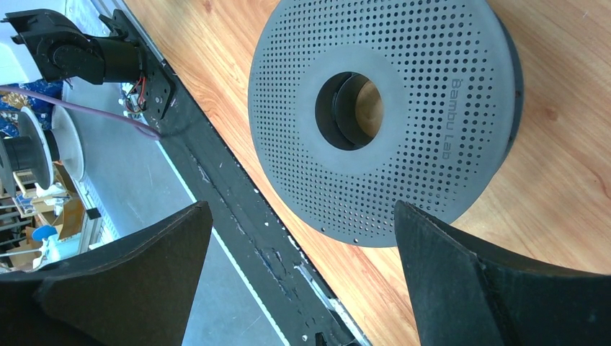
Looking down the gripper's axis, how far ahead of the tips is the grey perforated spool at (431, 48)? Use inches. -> roughly 3.3 in
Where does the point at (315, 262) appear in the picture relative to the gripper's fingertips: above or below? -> below
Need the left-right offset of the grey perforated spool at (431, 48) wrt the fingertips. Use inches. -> right by 3.1 in
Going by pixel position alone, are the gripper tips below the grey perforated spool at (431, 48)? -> yes
